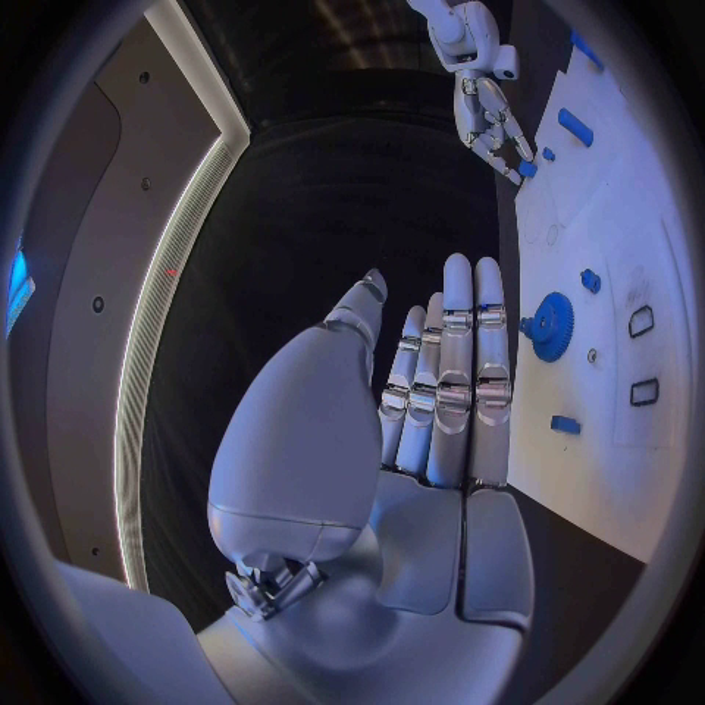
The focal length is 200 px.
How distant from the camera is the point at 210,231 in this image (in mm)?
840

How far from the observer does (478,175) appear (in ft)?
2.09

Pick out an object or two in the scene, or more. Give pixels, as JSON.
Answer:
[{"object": "gear", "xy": [551, 323]}]

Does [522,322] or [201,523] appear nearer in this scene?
[522,322]

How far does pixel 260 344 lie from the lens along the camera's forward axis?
0.63 meters

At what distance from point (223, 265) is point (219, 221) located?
29.8cm

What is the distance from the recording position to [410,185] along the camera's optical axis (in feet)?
2.01

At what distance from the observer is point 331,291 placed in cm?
60.2

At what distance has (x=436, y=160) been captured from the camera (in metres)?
0.65

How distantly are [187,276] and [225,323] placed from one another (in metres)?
0.49

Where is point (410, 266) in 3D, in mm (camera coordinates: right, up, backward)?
(162, 205, -558)

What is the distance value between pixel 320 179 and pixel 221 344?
2.193 feet

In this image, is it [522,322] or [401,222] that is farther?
[401,222]

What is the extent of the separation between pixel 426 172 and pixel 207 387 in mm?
1088

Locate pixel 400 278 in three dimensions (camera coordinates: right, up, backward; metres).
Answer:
(0.129, 0.174, -0.560)

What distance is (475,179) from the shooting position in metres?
0.63

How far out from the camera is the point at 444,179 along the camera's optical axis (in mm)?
631
